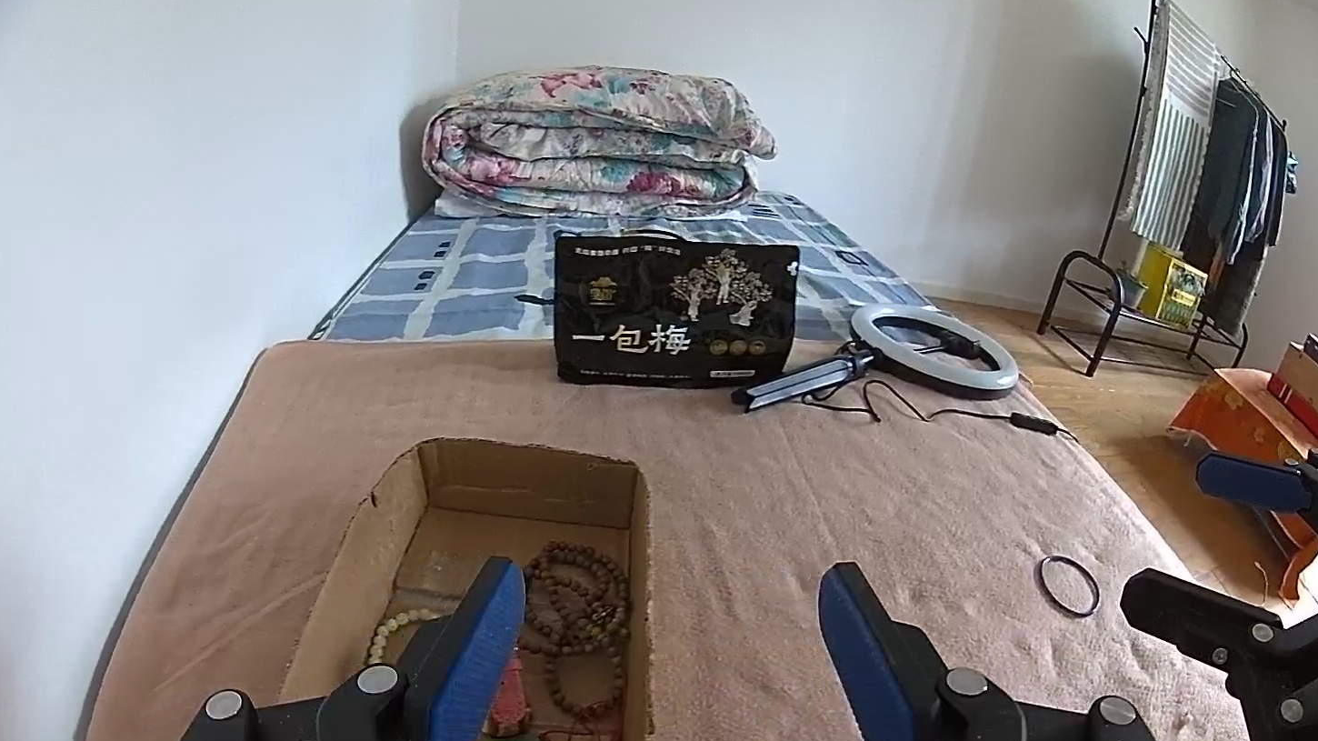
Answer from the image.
**Question:** For grasp planning: is the width of the black printed bag at pixel x=647, y=309 more than 92mm? Answer yes or no.
**Answer:** yes

**Question:** For moving the black printed bag at pixel x=647, y=309 to the cardboard box at pixel x=455, y=502, state the direction in the image: up or down.
**Answer:** down

**Question:** which way must the cardboard box at pixel x=455, y=502 travel sideways to end up centred in the photo?
**Answer:** right

